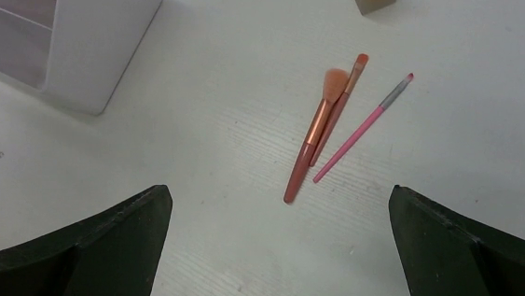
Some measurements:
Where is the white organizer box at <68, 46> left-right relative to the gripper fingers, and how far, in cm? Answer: 16.7 cm left
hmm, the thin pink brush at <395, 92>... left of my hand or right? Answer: Right
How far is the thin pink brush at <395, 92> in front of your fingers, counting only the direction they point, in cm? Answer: 14.3 cm
